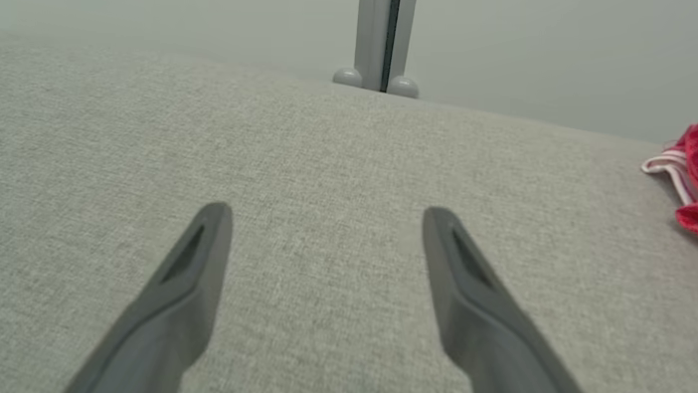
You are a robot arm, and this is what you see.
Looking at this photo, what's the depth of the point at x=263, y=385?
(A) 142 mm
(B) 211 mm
(A)
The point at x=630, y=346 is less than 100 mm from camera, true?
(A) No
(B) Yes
(A)
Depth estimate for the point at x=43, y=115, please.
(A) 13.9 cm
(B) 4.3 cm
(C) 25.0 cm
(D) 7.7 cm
(C)
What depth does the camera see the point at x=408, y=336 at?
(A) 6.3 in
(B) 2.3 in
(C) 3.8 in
(A)
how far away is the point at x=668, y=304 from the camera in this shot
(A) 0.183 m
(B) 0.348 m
(A)
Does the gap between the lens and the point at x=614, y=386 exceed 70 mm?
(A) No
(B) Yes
(B)
